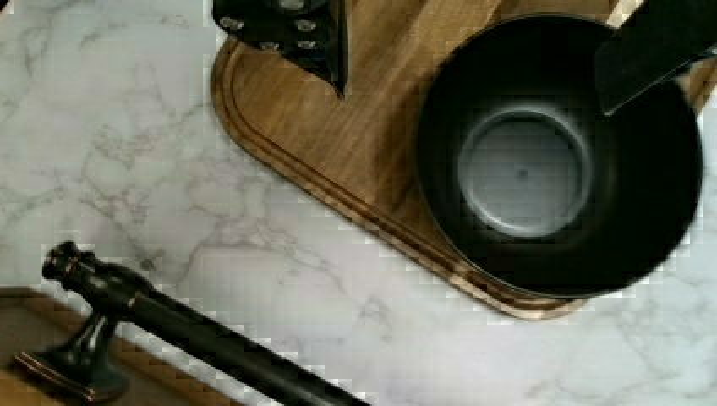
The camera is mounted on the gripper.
Q1. Of the two, pixel (662, 251) and pixel (405, 48), which is closest to the camera?
[A] pixel (662, 251)
[B] pixel (405, 48)
A1. A

Q2. Of the two, pixel (7, 329) and pixel (443, 26), which is closest to the camera?
[A] pixel (443, 26)
[B] pixel (7, 329)
A2. B

Q3. How far into the scene is pixel (298, 110), counting from the camera?
[A] 37 cm
[B] 21 cm
A3. A

Q4. Pixel (7, 329) is how far from pixel (640, 168)?
[A] 77 cm
[B] 40 cm
A4. B

Q5. Could you check if pixel (87, 93) is closer to the camera than 60 cm?
[A] Yes
[B] No
A5. A

Q6. How far is pixel (640, 168) from me, looking through this camera?
[A] 10 cm
[B] 34 cm
[C] 63 cm
[D] 18 cm
A6. B

